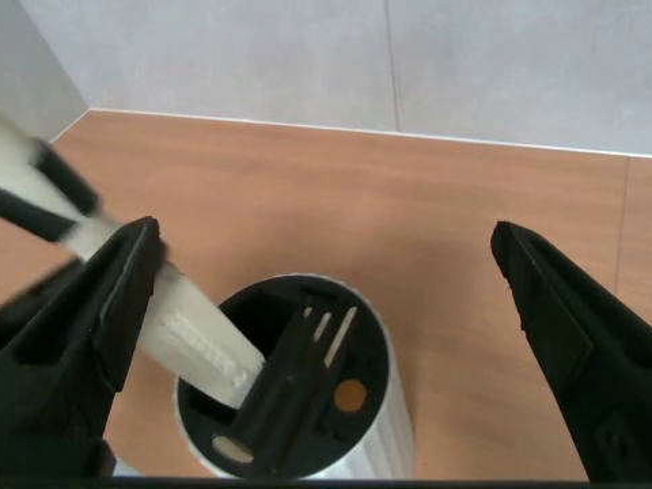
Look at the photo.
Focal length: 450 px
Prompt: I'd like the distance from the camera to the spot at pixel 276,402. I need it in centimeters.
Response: 27.7 cm, roughly.

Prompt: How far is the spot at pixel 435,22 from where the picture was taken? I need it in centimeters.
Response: Roughly 56.6 cm.

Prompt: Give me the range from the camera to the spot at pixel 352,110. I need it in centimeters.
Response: The depth is 72.0 cm.

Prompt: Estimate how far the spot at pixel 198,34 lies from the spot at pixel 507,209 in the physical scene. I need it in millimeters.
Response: That's roughly 559 mm.

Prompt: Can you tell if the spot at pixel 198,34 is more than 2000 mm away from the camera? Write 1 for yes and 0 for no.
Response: 0

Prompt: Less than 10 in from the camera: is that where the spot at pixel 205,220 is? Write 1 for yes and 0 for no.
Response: 0

